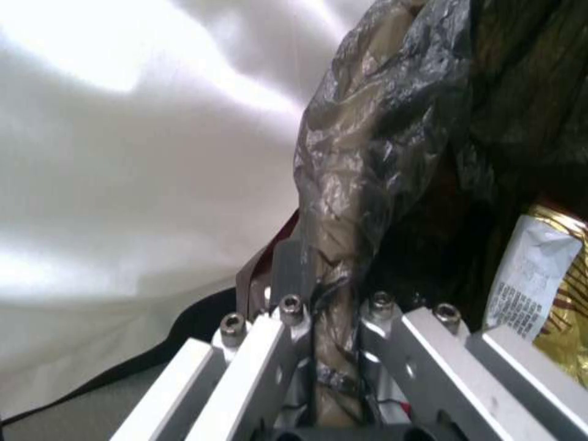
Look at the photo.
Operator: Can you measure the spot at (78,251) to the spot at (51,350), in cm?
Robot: 7.1 cm
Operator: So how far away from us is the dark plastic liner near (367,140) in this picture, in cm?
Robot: 10.7 cm
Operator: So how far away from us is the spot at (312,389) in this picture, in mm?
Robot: 100 mm
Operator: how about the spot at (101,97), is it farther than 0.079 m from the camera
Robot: Yes
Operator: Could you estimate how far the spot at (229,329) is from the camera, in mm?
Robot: 98 mm
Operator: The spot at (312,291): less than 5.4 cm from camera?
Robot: No
